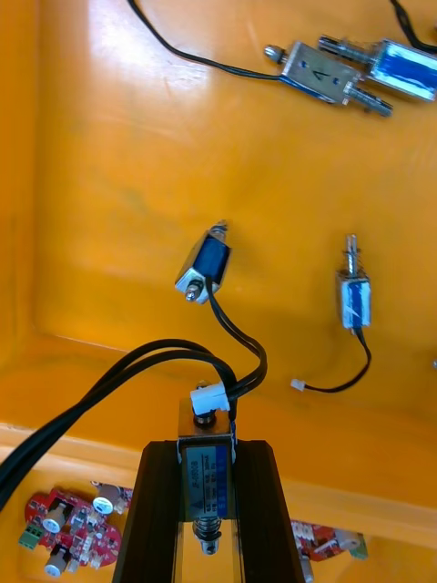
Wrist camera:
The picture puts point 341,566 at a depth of 32.3 cm.
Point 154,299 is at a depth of 21.2 cm.
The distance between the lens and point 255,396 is 22.6 cm.
